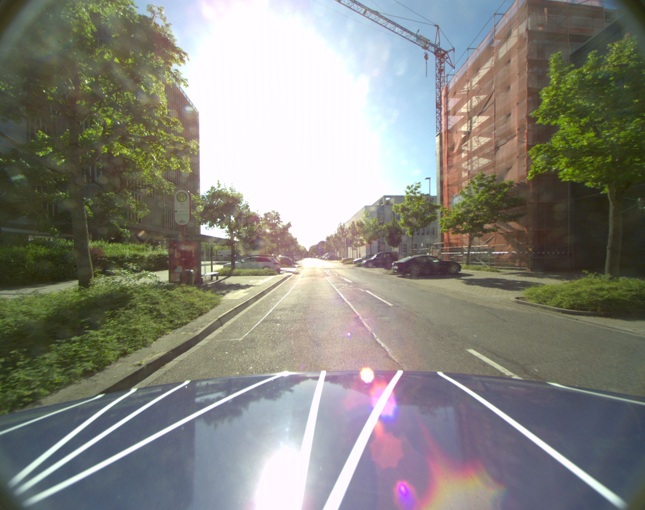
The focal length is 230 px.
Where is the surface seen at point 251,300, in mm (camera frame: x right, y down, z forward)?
(-2569, 1506, 8005)

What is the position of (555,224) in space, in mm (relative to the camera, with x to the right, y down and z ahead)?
(16483, -2363, 16114)

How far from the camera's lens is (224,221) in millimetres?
16018

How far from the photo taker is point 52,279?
37.2ft

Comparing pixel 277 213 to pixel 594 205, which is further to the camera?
pixel 277 213

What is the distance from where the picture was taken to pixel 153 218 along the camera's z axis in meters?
30.7

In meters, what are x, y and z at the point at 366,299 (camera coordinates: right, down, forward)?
(1.55, 1.52, 8.28)

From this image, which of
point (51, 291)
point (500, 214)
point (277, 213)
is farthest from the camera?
point (277, 213)

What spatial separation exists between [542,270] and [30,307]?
926 inches

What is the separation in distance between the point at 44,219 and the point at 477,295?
2349 cm

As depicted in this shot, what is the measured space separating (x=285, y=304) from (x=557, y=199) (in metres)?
21.5

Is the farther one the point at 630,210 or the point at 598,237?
the point at 598,237

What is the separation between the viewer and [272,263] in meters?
19.0

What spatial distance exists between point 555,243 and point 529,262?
258 centimetres

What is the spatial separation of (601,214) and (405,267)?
54.9 ft

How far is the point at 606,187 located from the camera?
5979 millimetres

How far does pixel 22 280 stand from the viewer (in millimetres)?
10218

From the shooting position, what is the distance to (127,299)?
4681 millimetres

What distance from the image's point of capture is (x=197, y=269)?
9.70 metres

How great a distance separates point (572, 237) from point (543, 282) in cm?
1035

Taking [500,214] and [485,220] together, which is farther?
[485,220]

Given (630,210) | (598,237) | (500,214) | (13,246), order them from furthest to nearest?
(598,237) → (500,214) → (13,246) → (630,210)

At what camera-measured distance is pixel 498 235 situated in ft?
61.2
